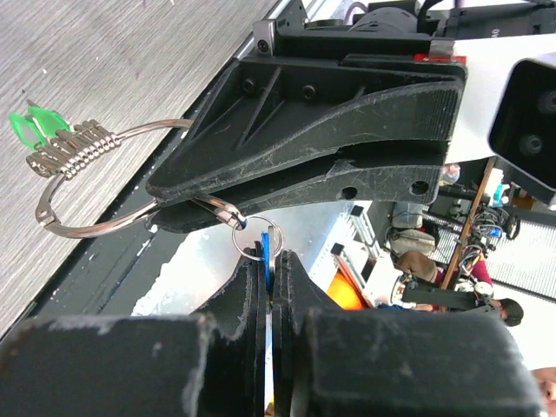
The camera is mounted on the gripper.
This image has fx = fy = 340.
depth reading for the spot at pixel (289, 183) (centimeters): 14.1
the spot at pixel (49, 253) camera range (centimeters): 33.8
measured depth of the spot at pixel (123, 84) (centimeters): 35.4
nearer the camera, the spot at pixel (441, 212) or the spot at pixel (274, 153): spot at pixel (274, 153)
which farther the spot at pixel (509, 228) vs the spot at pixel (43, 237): spot at pixel (509, 228)
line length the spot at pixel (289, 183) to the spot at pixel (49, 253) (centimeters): 31.0
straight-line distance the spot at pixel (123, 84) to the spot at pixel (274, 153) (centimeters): 29.8
